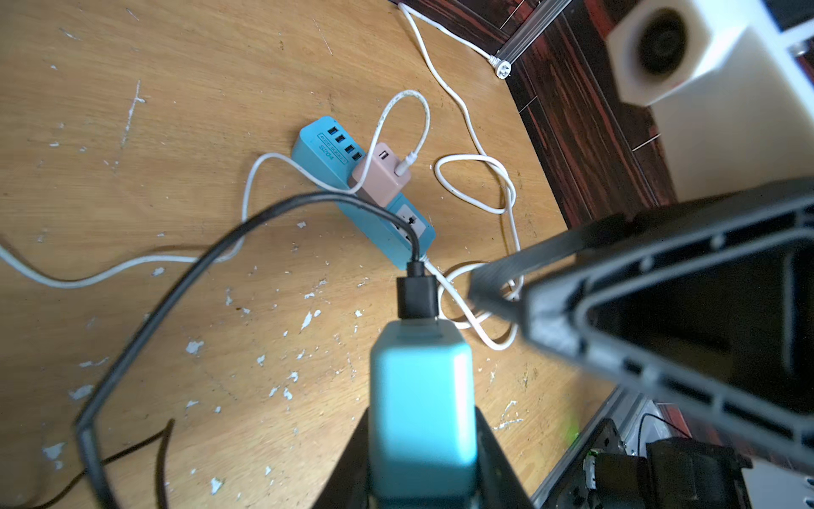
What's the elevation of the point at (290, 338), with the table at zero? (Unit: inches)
0.0 inches

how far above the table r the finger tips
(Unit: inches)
6.0 inches

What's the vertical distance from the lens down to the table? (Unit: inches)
9.5 inches

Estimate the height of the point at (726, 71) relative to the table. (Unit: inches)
9.9 inches

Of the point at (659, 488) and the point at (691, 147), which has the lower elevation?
the point at (659, 488)

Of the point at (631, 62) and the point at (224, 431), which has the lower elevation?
the point at (224, 431)

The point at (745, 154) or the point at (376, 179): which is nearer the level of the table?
the point at (376, 179)

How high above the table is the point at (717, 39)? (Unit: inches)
9.9 inches

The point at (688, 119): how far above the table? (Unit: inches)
9.4 inches

